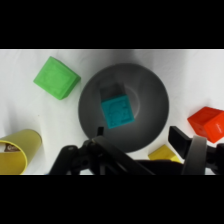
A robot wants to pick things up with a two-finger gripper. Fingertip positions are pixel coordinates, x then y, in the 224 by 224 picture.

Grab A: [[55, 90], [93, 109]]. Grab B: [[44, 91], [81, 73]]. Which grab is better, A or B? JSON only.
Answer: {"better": "B", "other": "finger_hits_object"}

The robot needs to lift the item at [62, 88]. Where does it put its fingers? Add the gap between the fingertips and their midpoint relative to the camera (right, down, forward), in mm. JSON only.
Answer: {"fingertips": [[51, 98], [68, 58]], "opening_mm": 85, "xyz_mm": [-104, -69, 240]}

